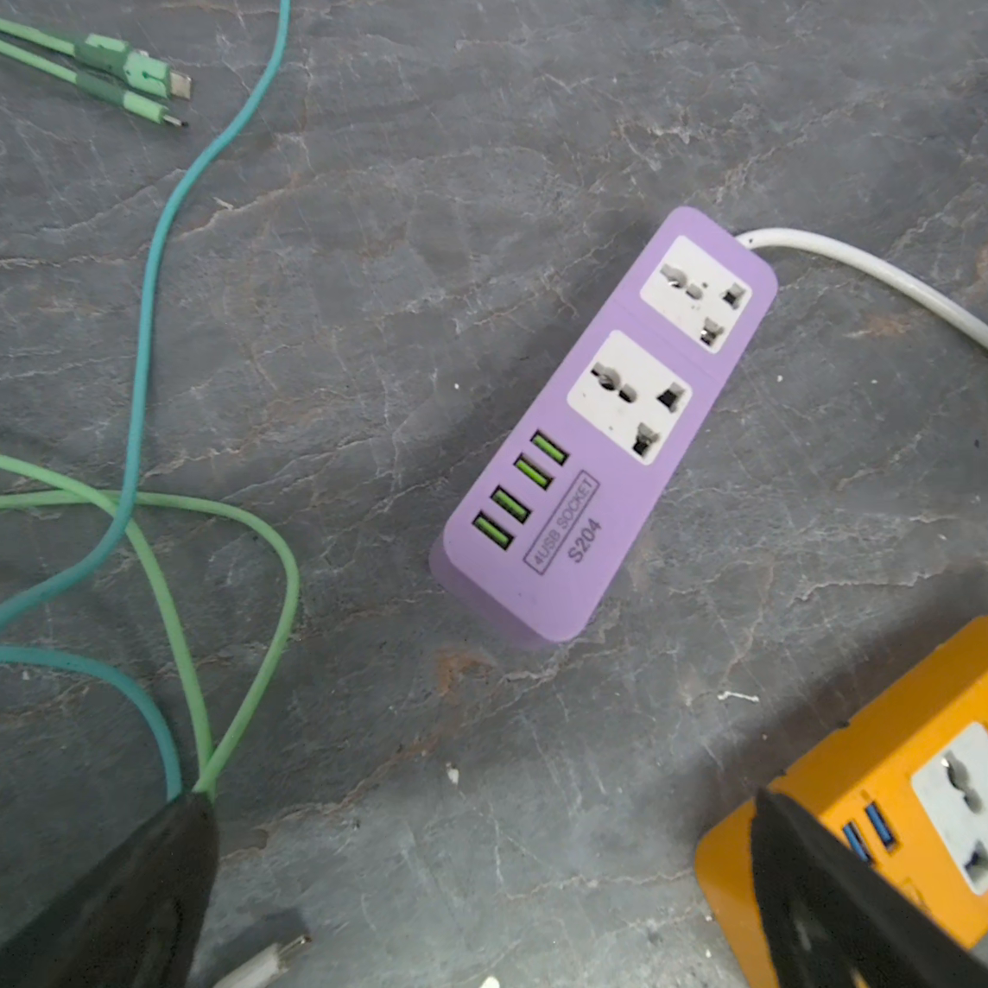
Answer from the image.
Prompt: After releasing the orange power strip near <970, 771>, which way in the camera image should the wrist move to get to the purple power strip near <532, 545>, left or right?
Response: Left.

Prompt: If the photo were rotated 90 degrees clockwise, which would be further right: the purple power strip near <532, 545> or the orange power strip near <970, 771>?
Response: The purple power strip.

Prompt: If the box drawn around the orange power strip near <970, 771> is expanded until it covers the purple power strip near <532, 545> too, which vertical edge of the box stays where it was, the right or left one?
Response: Right.

